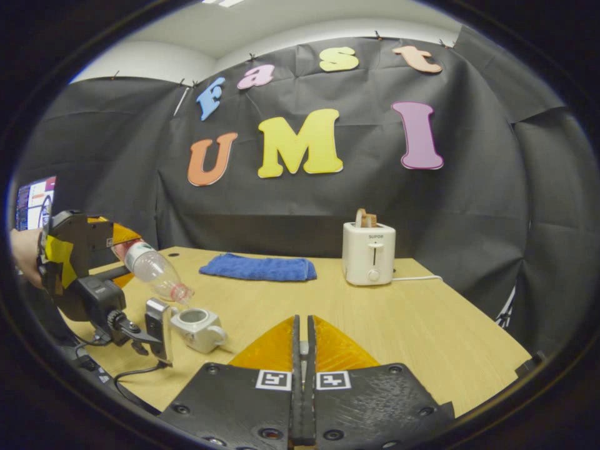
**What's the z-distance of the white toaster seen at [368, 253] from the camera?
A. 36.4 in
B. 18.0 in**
B

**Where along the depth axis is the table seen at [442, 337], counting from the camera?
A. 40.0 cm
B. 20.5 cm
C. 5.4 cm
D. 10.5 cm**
B

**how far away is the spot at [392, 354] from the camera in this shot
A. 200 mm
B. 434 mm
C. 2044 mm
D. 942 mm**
A

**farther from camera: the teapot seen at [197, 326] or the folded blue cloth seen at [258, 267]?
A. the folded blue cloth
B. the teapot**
A

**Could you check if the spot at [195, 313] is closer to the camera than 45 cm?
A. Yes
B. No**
A

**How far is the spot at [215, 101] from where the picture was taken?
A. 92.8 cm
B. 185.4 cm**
A

